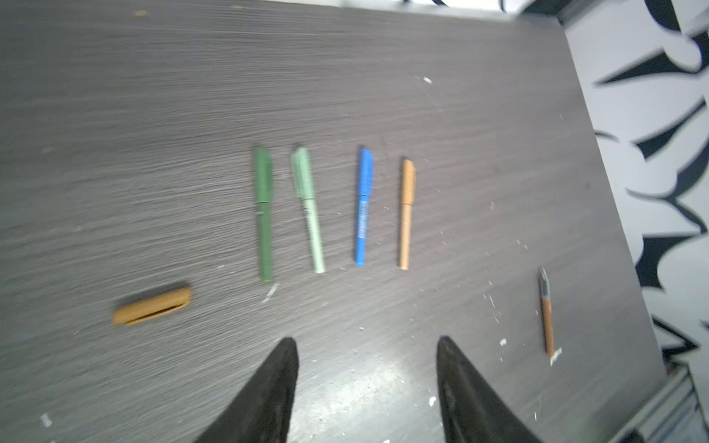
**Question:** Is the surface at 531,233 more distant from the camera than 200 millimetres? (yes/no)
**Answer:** Yes.

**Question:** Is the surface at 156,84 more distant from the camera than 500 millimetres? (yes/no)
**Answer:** No.

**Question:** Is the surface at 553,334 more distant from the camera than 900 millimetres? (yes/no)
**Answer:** No.

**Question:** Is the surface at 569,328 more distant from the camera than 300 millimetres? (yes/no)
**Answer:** Yes.

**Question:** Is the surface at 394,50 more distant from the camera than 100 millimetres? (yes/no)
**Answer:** Yes.

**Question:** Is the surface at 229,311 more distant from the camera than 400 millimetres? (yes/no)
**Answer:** No.

